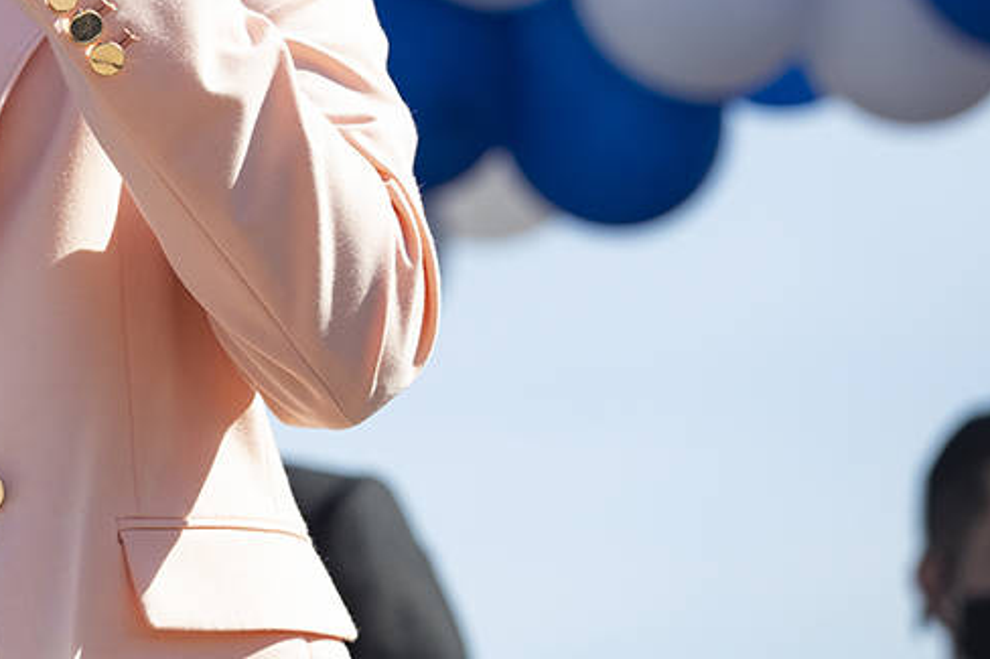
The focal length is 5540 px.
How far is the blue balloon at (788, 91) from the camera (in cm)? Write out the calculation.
Endpoints: (752, 106), (806, 72)
Actual span ≈ 13.2 cm
Span in the image = √((806 − 752)² + (106 − 72)²) = 64 px
Distance from the camera = focal length × actual span / span in the image = 5540 × 13.2 / 64 = 1142.6 cm
